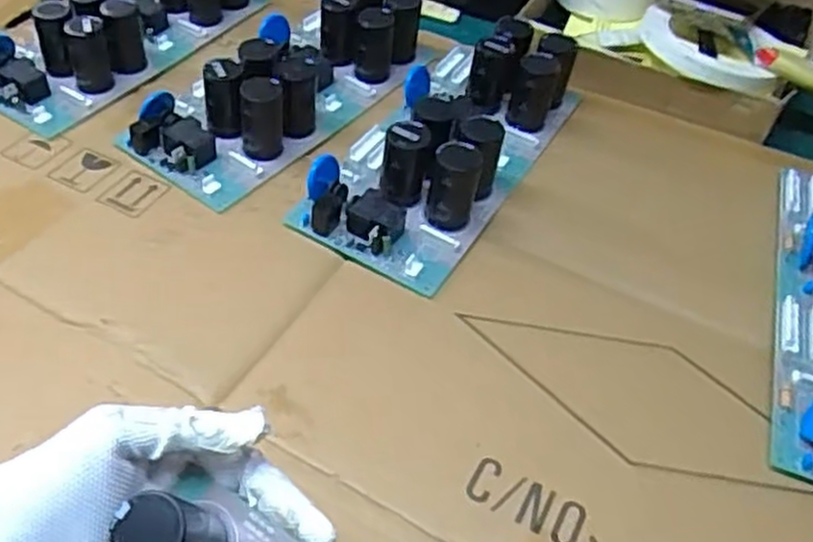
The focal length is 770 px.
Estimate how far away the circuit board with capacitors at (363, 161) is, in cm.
53.9
